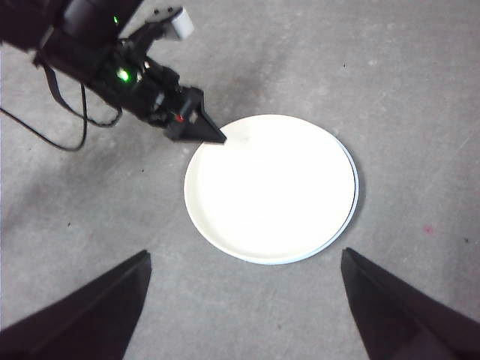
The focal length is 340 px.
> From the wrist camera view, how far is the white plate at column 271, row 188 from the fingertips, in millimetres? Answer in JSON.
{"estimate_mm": 307}
